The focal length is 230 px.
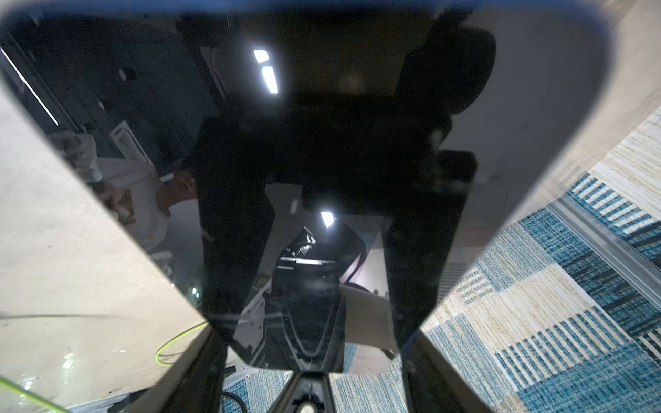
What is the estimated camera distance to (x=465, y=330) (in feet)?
1.562

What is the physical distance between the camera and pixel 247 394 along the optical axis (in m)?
0.622

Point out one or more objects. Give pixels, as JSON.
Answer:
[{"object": "blue-edged black phone", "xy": [322, 107]}]

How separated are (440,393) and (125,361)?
0.831ft

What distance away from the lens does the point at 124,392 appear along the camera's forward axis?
10.48 inches

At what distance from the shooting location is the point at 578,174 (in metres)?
0.387

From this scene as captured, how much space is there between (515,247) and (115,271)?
2.121ft

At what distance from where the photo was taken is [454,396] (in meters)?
0.061

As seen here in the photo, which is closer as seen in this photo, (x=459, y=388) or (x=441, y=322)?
(x=459, y=388)

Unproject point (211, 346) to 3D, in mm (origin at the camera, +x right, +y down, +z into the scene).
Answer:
(-38, 48, 81)

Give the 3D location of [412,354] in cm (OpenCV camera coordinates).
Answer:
(3.5, 5.4, 8.6)

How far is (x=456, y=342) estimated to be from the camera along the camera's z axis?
47.5 cm

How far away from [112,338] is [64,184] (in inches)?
5.61

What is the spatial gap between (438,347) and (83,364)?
0.555 m

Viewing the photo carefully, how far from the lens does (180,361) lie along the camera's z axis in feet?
0.234

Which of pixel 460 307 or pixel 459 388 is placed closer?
pixel 459 388

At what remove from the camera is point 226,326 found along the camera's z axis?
8.4 centimetres

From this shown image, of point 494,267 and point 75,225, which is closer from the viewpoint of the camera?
point 75,225
